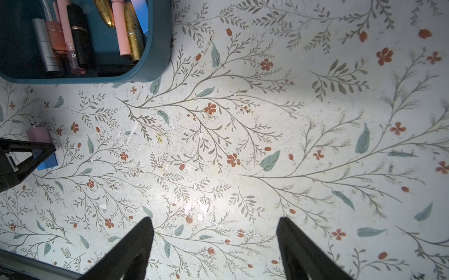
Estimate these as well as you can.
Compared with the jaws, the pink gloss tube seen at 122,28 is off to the left.
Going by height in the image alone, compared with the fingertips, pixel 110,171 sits higher.
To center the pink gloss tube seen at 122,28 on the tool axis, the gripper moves 0.131 m left and 0.116 m up.
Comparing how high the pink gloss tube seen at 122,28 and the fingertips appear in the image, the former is higher.
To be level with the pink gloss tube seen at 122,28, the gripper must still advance 0.189 m.
